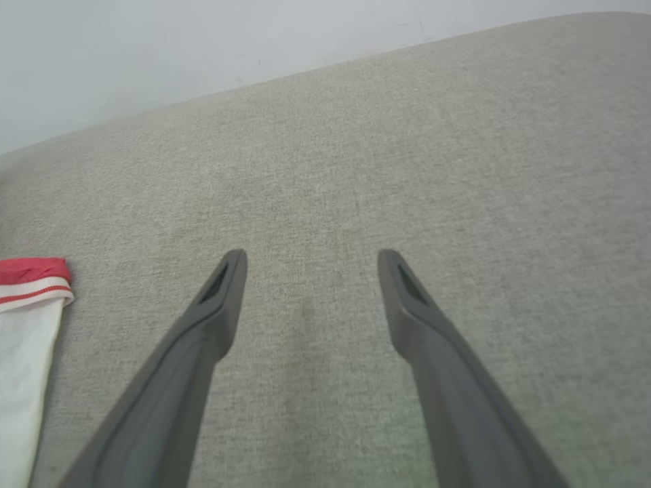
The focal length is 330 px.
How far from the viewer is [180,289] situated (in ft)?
0.533

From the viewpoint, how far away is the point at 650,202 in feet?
0.492

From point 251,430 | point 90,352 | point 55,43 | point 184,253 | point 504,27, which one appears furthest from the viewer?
point 55,43

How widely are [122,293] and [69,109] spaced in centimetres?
50.6

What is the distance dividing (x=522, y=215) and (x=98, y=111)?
1.981 ft

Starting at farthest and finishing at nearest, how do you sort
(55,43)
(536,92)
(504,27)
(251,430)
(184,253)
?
(55,43) → (504,27) → (536,92) → (184,253) → (251,430)

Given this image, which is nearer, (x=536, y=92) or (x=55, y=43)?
(x=536, y=92)

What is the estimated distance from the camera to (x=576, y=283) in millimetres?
133

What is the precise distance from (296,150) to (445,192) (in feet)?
0.336

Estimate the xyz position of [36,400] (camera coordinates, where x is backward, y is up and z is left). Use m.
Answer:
(-0.139, -0.071, 0.131)

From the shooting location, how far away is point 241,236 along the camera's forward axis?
0.178 m

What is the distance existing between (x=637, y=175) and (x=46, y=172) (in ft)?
1.409

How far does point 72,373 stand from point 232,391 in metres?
0.083

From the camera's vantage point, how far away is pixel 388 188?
0.183 metres

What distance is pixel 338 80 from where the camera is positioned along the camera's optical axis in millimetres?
291

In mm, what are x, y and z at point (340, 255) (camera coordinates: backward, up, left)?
(-159, -6, -7)

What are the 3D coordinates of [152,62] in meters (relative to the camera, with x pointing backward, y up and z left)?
(-0.458, 0.264, 0.250)

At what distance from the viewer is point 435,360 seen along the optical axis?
0.073 metres

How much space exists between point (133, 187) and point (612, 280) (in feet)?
0.904

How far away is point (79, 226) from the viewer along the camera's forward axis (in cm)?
21.5

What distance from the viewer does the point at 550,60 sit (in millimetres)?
245

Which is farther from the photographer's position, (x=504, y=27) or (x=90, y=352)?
(x=504, y=27)

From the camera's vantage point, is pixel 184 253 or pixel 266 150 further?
pixel 266 150
